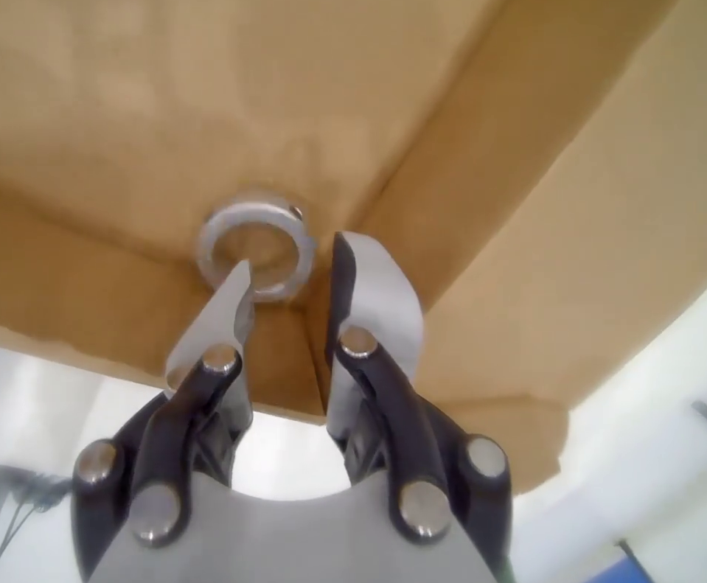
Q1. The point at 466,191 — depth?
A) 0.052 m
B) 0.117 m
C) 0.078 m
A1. B

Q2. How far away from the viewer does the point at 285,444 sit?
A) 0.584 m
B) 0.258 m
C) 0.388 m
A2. B

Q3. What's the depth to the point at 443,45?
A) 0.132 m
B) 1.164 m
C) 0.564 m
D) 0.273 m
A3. A

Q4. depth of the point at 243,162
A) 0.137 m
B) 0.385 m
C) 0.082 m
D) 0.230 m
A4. A

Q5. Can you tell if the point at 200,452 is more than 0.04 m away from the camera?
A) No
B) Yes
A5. B

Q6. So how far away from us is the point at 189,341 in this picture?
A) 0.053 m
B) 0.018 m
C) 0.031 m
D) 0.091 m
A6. D

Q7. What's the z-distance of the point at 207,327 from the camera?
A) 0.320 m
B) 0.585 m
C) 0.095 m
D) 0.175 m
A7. C

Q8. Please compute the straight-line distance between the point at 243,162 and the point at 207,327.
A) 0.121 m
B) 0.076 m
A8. B

